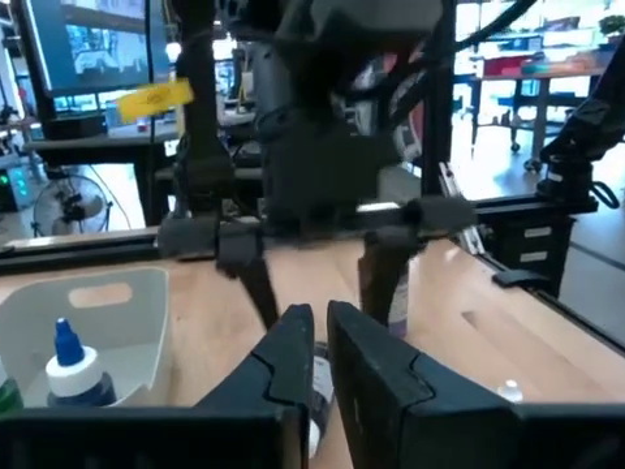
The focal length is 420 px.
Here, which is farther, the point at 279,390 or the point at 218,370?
the point at 218,370

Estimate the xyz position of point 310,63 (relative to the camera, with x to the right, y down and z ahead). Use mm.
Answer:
(-1, -86, 212)

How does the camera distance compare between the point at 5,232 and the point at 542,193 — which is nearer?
the point at 542,193

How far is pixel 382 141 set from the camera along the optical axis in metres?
0.205

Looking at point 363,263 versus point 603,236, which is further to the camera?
point 603,236

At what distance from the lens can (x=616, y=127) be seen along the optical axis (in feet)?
2.176

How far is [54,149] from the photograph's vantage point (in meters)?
1.012

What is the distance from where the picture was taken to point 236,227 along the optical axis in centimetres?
23.0

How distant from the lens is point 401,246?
23.5cm

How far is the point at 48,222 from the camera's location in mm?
2789

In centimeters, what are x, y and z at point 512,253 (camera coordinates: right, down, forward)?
(31.9, 3.0, 70.6)

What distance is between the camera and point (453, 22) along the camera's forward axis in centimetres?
58.5

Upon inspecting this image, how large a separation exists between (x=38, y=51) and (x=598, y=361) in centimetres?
116.9

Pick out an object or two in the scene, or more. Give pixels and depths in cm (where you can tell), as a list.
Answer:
- blue-topped bottle (70, 365): 21.6 cm
- narrow slit (320, 344)

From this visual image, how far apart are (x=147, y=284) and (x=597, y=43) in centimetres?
457.2

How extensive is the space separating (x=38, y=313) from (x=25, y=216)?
3.834m

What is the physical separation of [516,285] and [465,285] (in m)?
0.054

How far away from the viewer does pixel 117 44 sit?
119.3cm
